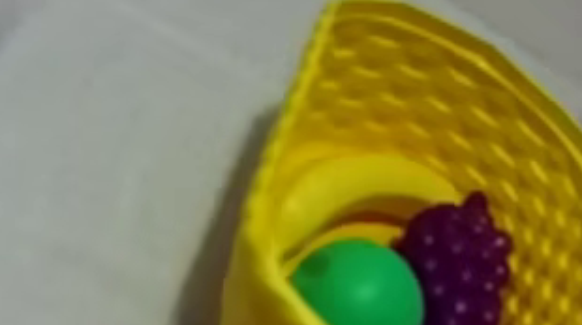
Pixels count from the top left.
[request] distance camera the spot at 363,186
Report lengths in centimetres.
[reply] Depth: 37.7 cm.
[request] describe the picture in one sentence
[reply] A blurry close-up of a yellow basket with a weave-like texture on a pale surface, holding a smooth green round item, a dark purple grape-like bunch and a curved yellow item.
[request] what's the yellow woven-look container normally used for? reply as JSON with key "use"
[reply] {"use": "holding and carrying items"}
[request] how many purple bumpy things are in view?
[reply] There is one purple bumpy thing.
